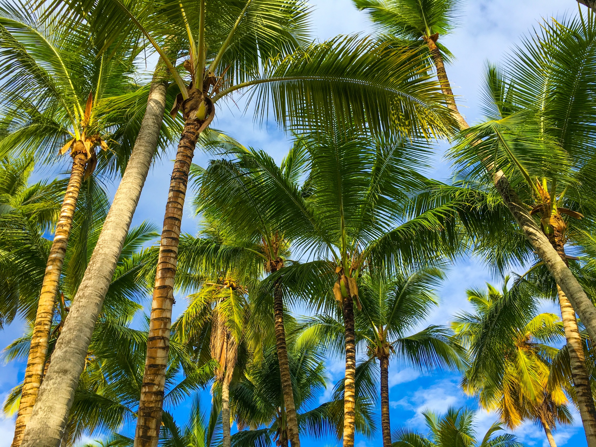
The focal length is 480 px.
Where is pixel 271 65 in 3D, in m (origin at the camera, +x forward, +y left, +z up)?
(6.37, 0.35, 2.07)

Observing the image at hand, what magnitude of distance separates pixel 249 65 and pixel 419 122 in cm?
328

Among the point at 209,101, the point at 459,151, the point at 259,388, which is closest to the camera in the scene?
the point at 209,101

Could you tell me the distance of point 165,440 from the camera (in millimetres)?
14883

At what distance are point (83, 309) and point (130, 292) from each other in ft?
25.4

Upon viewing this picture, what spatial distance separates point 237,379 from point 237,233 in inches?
338

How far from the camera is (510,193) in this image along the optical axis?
845cm

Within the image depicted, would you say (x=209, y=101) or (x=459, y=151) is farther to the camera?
(x=459, y=151)

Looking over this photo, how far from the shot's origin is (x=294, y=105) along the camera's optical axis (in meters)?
6.30

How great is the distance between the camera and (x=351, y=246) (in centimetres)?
991

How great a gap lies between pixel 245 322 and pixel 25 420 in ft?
30.1

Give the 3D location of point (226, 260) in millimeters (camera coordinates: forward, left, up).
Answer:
(12109, 1783, -921)

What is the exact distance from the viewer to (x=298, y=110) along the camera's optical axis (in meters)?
6.34

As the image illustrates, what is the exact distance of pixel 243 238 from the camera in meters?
10.8

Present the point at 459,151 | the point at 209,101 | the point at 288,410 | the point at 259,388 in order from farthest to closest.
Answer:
the point at 259,388, the point at 288,410, the point at 459,151, the point at 209,101

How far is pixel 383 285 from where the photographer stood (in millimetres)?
14391

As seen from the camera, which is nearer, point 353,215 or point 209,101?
point 209,101

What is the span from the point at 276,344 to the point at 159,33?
11635mm

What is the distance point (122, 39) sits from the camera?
18.9ft

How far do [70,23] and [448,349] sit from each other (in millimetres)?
13221

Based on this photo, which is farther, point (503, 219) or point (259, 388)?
point (259, 388)

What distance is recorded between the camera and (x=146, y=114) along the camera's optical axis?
646cm

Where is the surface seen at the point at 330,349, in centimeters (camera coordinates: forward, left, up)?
(1566, -105, -409)
